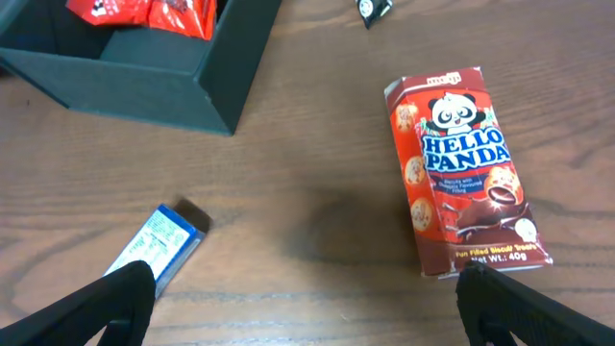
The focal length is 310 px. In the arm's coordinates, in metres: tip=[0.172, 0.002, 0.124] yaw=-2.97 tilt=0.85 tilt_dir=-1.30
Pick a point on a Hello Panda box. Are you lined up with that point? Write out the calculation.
Hello Panda box: at (471, 212)
Spot straight below the gripper: (325, 299)
Gap right in the picture ≈ 0.093 m
Gap up in the picture ≈ 0.048 m
Picture right, in the arm's axes = (cos(yaw), sin(yaw)) = (cos(-2.97), sin(-2.97)) = (-0.985, -0.171)
Picture up, in the arm's axes = (-sin(yaw), cos(yaw)) = (0.171, -0.985)
Move = gap right * picture right + gap up * picture up = 0.093 * (-0.985, -0.171) + 0.048 * (0.171, -0.985) = (-0.083, -0.063) m
New position = tip + move = (0.172, 0.002) + (-0.083, -0.063) = (0.089, -0.061) m
Distance to move = sqrt((-0.083)^2 + (-0.063)^2) = 0.104 m
Lined up (within 0.02 m)? 0.104 >= 0.02, so no
